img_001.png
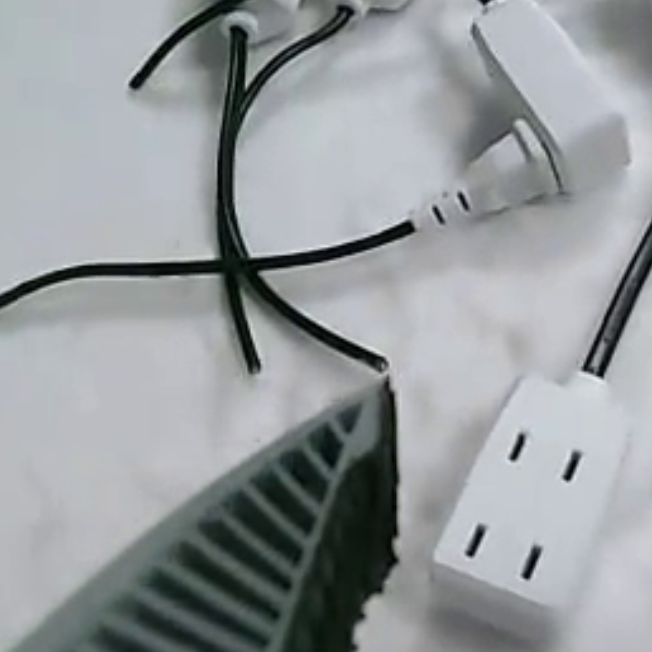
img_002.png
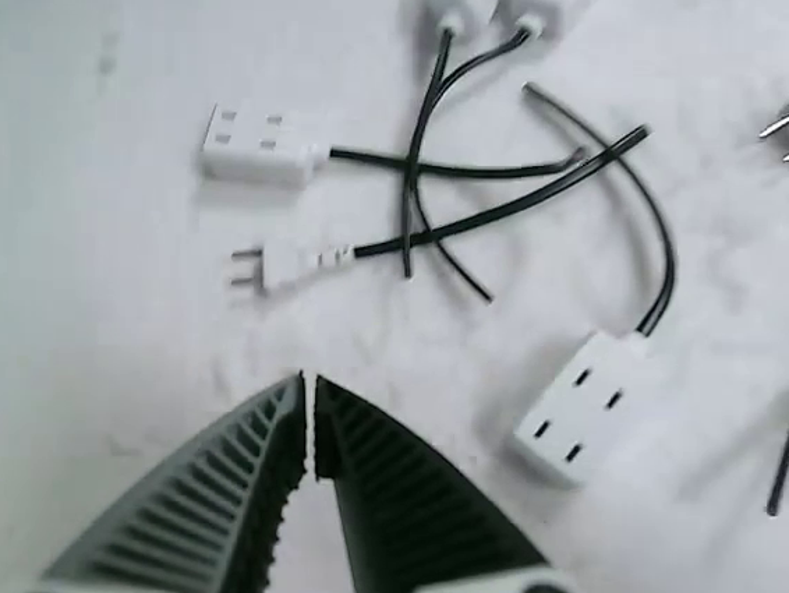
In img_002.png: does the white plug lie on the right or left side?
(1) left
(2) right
(2) right
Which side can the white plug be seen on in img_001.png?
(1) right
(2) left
(1) right
